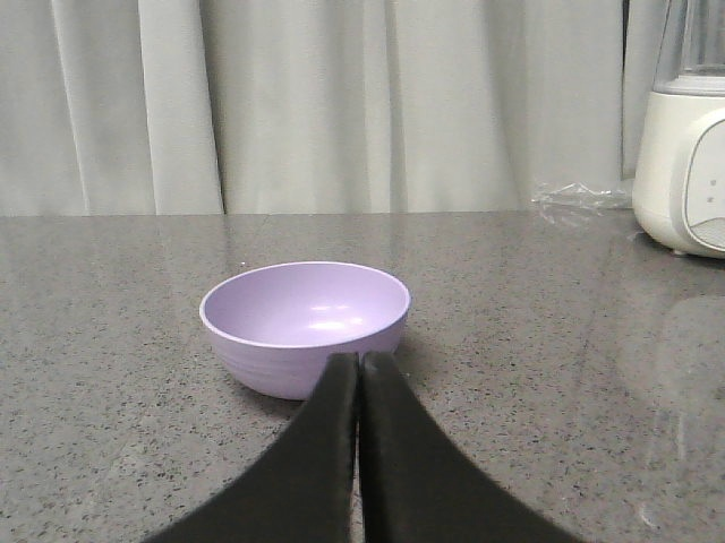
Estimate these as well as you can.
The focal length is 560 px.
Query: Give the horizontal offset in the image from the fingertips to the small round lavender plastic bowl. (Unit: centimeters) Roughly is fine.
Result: Compared with the fingertips, the small round lavender plastic bowl sits off to the side by 6 cm to the left.
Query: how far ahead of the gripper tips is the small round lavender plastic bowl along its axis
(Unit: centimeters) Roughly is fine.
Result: The along-axis distance from the fingertips to the small round lavender plastic bowl works out to 26 cm.
